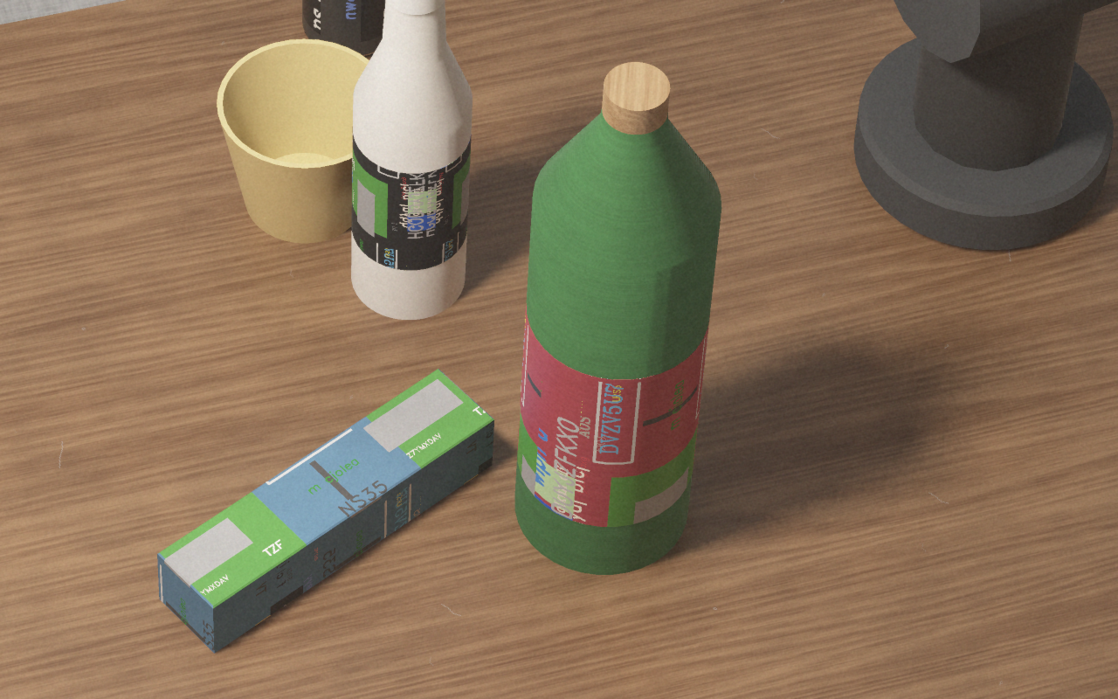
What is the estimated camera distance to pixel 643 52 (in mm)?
2400

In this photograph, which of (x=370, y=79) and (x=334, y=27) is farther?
(x=334, y=27)

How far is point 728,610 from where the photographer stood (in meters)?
2.162

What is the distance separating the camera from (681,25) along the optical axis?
2414 mm

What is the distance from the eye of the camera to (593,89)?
2380 mm

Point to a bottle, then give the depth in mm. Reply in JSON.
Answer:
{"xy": [616, 334], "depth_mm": 2026}

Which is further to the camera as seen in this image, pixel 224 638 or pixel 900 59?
pixel 900 59

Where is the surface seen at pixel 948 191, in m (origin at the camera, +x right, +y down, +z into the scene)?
(0.205, -0.083, 2.297)

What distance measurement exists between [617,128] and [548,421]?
193 mm

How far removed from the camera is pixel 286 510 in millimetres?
2140

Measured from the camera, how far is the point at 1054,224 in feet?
7.587

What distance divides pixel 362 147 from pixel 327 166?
5.6 centimetres

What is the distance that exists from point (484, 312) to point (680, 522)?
0.176 metres

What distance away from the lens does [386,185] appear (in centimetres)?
219.3

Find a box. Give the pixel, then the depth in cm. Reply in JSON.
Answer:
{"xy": [325, 510], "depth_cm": 214.1}

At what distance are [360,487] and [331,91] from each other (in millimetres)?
259

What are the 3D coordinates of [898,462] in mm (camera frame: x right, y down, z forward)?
(174, 58, 2225)

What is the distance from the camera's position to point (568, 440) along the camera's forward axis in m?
2.097
